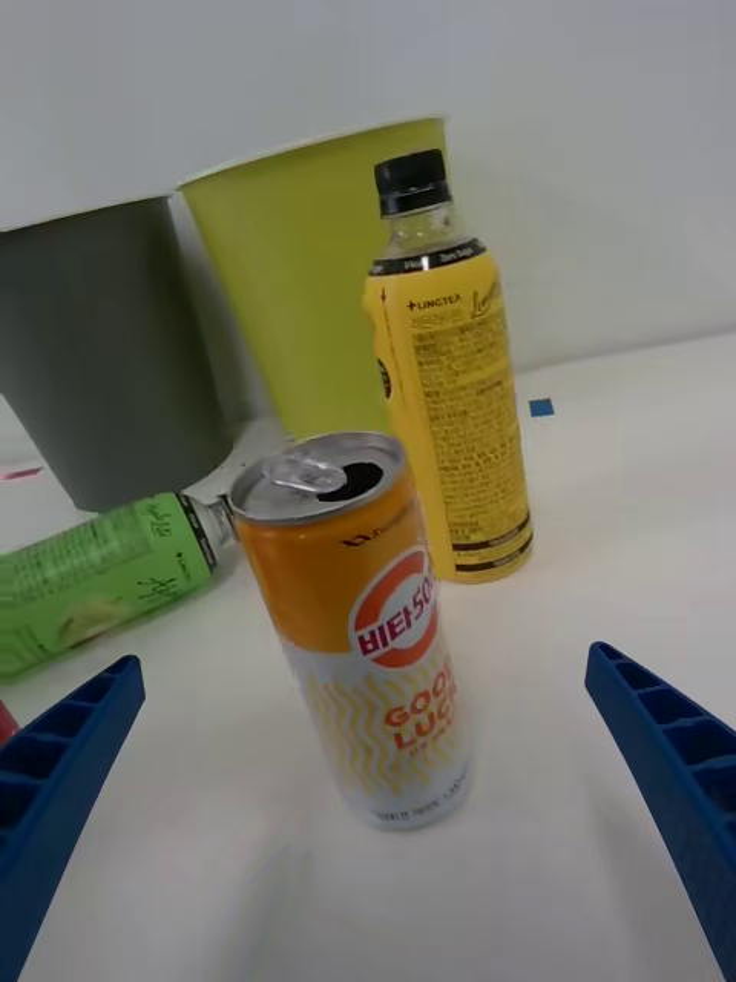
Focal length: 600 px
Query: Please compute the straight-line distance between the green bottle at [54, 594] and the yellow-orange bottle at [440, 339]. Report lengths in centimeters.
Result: approximately 24.7 cm
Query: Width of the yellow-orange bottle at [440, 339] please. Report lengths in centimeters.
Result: approximately 5.8 cm
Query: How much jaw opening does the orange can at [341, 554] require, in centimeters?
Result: approximately 4.7 cm
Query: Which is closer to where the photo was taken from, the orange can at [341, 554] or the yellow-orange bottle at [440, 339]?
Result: the orange can
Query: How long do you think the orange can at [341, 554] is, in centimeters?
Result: approximately 13.9 cm
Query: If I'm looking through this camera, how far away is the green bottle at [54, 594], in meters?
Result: approximately 0.328 m
